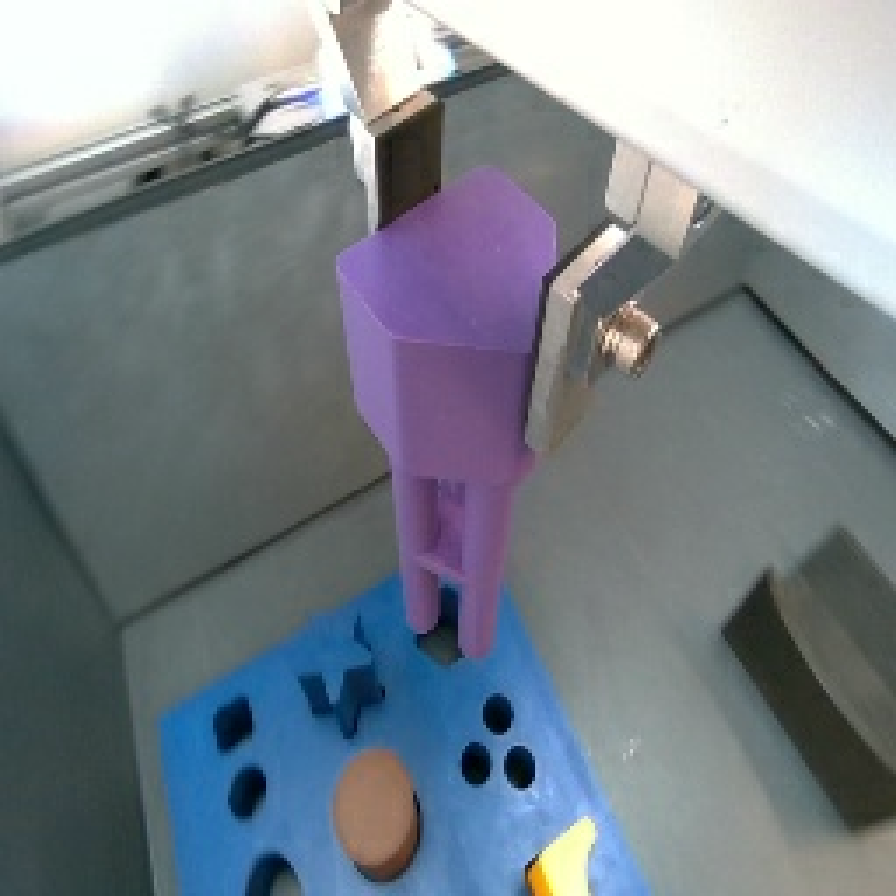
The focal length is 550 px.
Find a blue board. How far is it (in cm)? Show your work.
Position in the image: (250, 771)
Endpoints: (162, 736), (575, 736)
Apparent size = 575 - 162 = 413 px
Actual size ~ 25.4 cm
Depth = focal length * actual size / apparent size = 550 * 25.4 / 413 = 33.8 cm
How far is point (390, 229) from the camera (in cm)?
14.4
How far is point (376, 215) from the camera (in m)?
0.14
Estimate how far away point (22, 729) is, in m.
0.31
